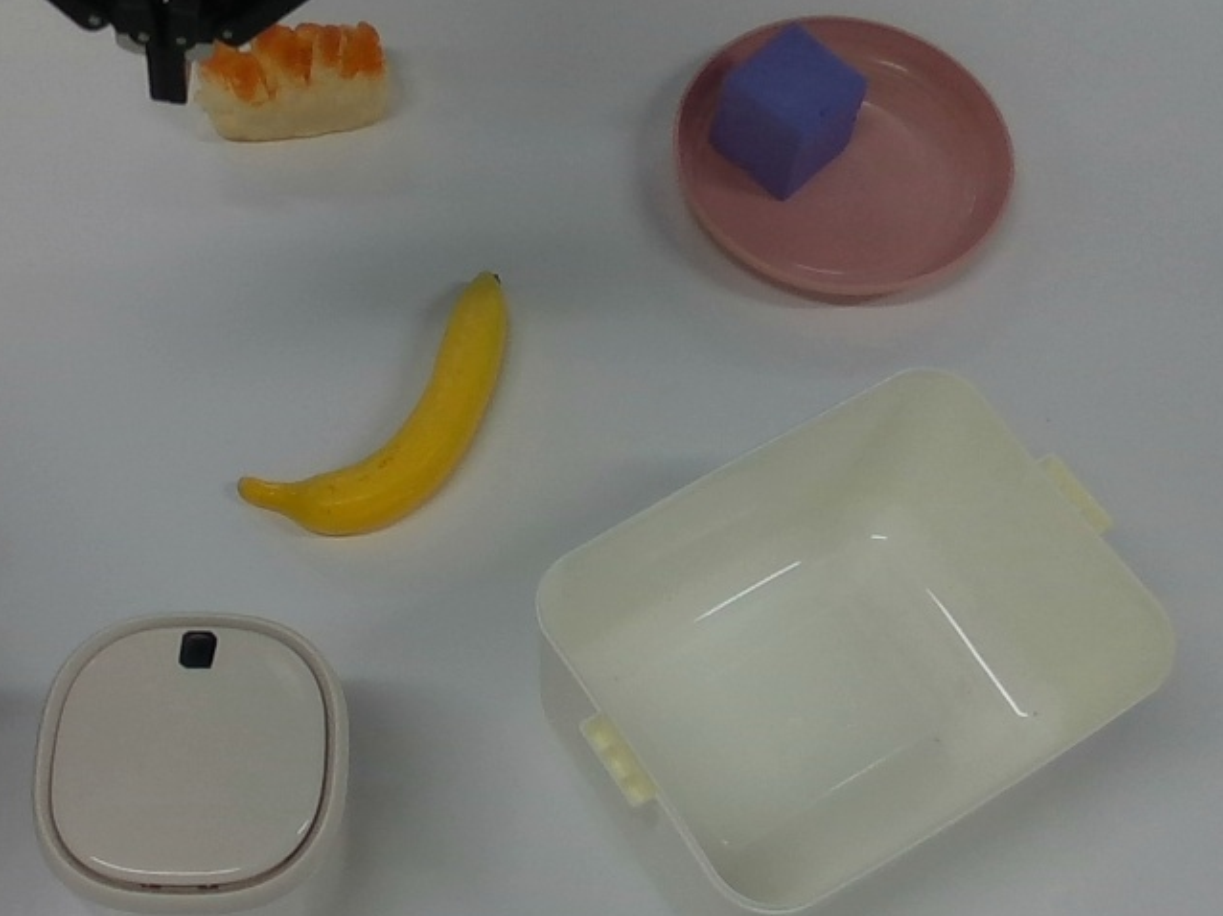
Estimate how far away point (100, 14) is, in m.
0.65
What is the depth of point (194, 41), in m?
0.66
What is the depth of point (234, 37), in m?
0.65
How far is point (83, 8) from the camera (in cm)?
64.2
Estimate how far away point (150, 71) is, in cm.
67.7
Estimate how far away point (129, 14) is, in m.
0.64
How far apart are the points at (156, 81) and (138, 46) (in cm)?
1.7
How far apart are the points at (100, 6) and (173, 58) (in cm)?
3.7
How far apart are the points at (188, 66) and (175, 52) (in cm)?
1.4
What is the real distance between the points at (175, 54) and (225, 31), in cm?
2.7
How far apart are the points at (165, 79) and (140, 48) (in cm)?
2.1
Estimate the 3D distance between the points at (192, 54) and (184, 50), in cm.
0.3
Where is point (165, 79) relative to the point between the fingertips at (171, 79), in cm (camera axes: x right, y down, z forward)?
-0.1, 0.3, -1.0
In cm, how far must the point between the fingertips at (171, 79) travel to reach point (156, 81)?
1.7
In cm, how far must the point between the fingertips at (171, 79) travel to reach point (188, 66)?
2.2
